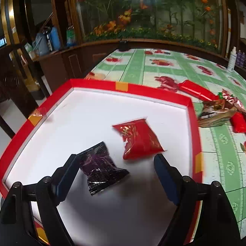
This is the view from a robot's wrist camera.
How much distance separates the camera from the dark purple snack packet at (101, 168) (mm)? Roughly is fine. 114
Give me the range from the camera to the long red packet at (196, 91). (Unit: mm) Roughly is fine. 230
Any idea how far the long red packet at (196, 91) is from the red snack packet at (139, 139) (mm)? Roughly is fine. 207
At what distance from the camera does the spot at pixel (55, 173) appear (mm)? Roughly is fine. 73
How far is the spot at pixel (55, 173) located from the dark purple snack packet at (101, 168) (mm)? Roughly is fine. 52
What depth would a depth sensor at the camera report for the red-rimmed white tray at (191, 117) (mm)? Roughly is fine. 168
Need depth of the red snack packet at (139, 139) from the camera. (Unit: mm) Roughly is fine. 130
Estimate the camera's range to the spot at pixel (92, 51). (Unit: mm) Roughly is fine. 1156
